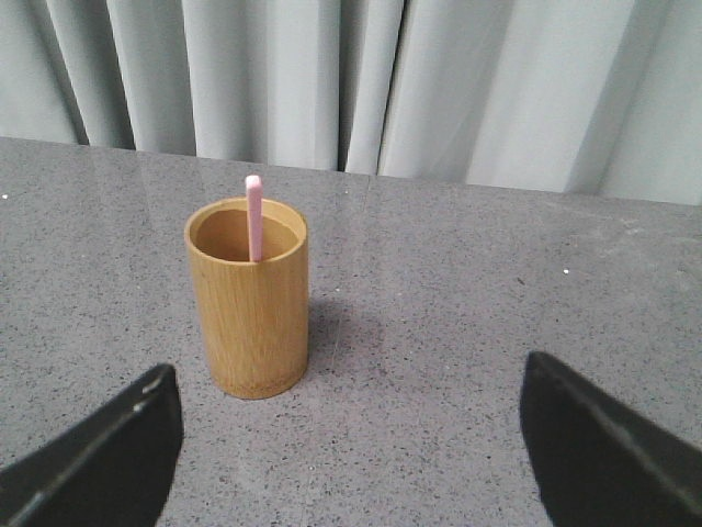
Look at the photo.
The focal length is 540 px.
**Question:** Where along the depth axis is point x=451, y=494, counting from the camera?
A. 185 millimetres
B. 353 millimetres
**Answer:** B

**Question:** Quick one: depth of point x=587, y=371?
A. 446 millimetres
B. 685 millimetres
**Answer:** A

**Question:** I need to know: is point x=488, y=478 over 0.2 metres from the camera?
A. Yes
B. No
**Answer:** A

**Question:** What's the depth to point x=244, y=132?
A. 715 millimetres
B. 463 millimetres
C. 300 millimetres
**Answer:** A

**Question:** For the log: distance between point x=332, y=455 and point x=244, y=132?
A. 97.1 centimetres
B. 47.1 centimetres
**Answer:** B

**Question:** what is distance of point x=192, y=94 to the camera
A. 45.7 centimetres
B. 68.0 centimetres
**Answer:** B

